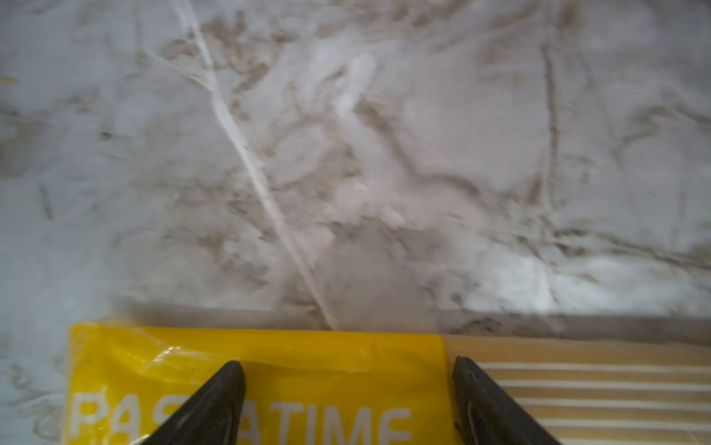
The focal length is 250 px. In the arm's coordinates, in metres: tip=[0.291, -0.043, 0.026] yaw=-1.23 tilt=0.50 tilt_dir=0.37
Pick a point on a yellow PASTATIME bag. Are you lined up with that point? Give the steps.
Yellow PASTATIME bag: pixel (339, 388)
Going straight down, the gripper lands at: (348, 377)
Gap right in the picture ≈ -0.004 m
Gap up in the picture ≈ -0.004 m
Picture right, in the arm's axes = (cos(yaw), sin(yaw)) = (cos(-1.23), sin(-1.23)) = (0.334, -0.942)
Picture up, in the arm's axes = (-sin(yaw), cos(yaw)) = (0.942, 0.334)
Move = gap right × picture right + gap up × picture up = -0.004 × (0.334, -0.942) + (-0.004) × (0.942, 0.334) = (-0.005, 0.002) m
New position = tip + move = (0.291, -0.043) + (-0.005, 0.002) = (0.286, -0.041) m
Distance to move = √((-0.005)² + 0.002²) = 0.005 m
Lined up (within 0.02 m)? 0.005 < 0.02, so yes
